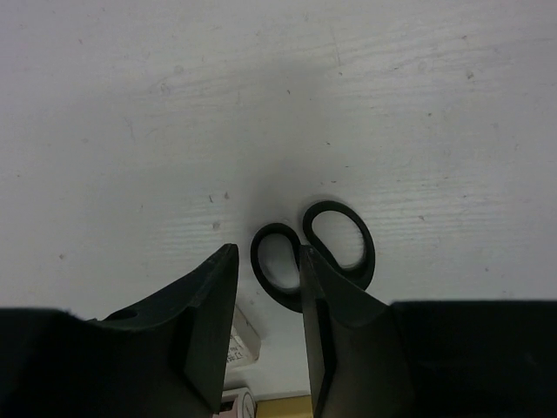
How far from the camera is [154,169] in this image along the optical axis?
0.159 metres

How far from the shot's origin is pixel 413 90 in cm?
14.1

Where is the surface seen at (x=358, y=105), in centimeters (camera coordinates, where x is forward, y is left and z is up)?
(14.5, -3.3, 4.6)

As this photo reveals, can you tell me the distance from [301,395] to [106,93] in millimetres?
186

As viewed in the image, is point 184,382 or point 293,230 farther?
point 293,230

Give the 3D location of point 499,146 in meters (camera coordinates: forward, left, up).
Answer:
(0.147, -0.095, 0.029)

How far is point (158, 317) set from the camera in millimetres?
69

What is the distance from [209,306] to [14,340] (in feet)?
0.201

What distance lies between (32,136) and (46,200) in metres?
0.031

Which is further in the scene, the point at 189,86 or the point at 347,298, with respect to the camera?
the point at 189,86

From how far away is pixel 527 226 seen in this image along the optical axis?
15.7 cm

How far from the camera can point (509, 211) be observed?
0.155 m

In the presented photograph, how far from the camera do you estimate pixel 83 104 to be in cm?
15.1

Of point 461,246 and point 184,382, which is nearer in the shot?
point 184,382

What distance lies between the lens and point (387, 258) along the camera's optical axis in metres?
0.166

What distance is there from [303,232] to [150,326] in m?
0.116

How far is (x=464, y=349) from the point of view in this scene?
0.031 m

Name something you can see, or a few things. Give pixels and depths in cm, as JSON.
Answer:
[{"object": "scissors", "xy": [344, 239], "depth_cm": 16.4}, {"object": "labelled eraser", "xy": [242, 335], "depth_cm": 17.1}]
